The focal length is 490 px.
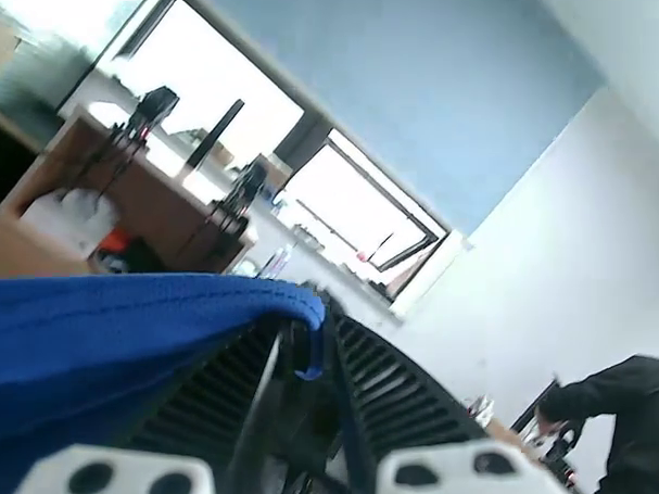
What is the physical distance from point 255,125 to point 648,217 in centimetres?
214.8

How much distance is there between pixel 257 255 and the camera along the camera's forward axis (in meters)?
2.474

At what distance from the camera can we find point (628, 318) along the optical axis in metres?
2.706

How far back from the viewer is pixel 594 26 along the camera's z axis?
2.295 meters

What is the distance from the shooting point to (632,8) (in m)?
2.083

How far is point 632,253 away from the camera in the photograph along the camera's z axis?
2655 mm

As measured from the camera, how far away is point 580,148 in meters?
2.527

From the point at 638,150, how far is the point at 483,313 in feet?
3.888

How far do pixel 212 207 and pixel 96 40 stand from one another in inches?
43.88

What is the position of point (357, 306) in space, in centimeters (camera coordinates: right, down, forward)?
(14.9, 31.5, 257.5)

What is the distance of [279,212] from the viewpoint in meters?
2.459

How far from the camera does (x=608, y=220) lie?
260.9 cm

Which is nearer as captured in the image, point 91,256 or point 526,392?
point 91,256

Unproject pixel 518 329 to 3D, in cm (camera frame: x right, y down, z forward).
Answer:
(102.9, 44.9, 265.5)

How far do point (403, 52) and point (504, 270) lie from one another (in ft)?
4.044

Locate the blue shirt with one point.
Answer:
(114, 332)

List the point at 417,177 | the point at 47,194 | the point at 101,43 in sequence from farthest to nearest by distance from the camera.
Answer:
the point at 417,177, the point at 101,43, the point at 47,194

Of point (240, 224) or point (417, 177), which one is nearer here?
point (240, 224)
